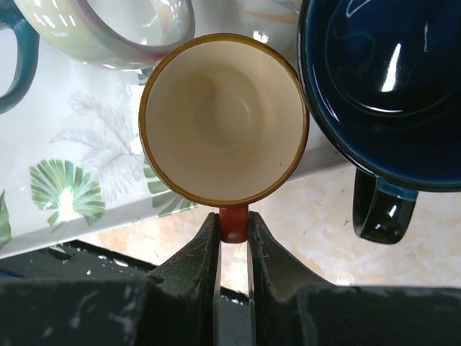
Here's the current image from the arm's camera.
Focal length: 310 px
If a scanner read this picture from top to bottom, which of the orange handle or the mug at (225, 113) would get scanned last?
(1) the orange handle
(2) the mug
1
Taking image rows numbered from the top, is the row of the orange handle minus the row of the mug negative or positive?
(1) positive
(2) negative
1
